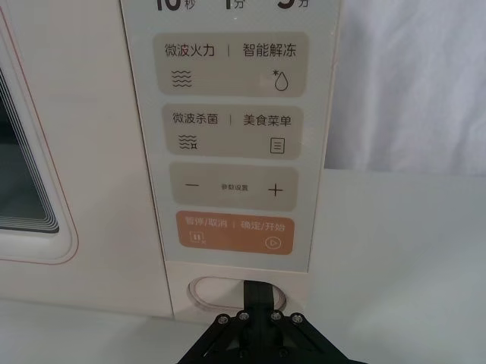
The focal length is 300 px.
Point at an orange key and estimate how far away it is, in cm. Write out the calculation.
Pixel: (234, 234)
Endpoints: (177, 229), (293, 236)
Apparent size = sqrt((293 - 177)^2 + (236 - 229)^2) = 116 px
Physical size: about 5.9 cm
Distance = focal length * physical size / apparent size = 300 * 5.9 / 116 = 15.3 cm
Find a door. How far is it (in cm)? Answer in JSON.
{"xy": [72, 152], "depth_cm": 14.2}
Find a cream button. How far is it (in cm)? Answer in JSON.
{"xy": [216, 291], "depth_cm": 17.4}
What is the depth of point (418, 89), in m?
0.433
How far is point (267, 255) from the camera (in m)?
0.155
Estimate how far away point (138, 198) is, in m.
0.149
